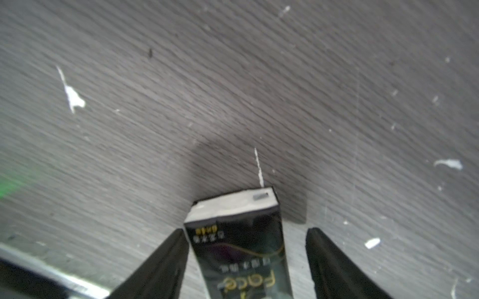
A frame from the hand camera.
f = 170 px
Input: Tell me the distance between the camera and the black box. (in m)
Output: 0.078
